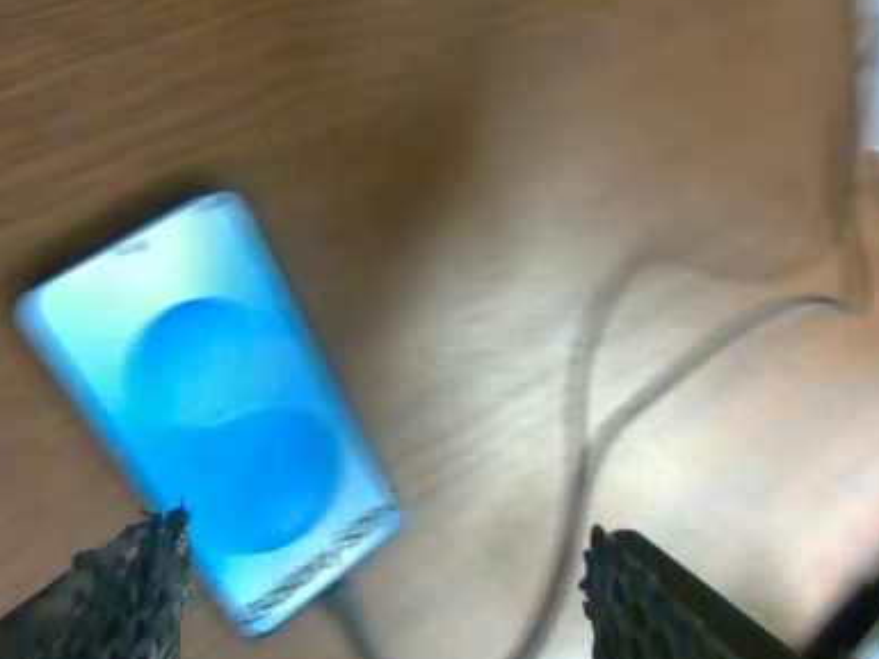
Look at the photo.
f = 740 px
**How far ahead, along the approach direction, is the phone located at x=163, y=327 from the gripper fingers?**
139 mm

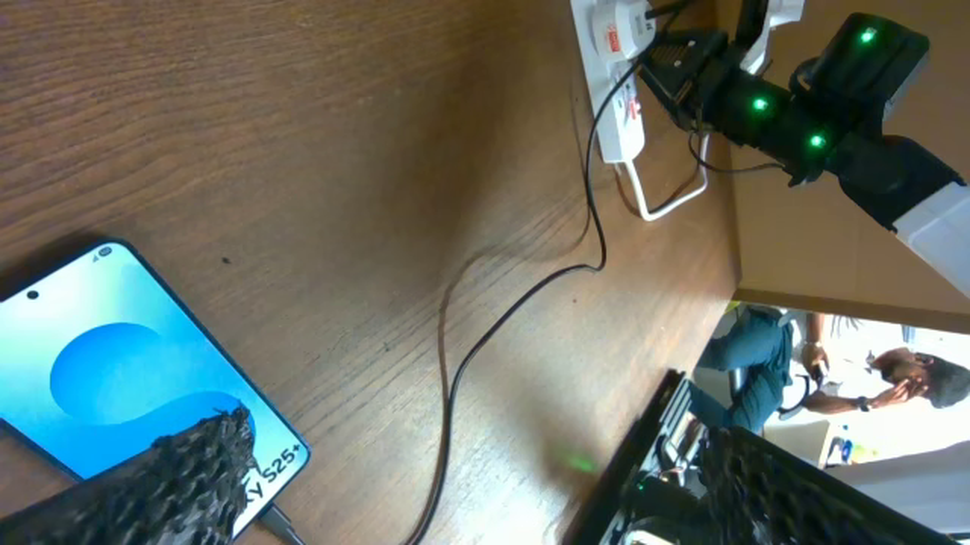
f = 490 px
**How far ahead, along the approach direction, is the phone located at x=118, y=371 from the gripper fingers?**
101 mm

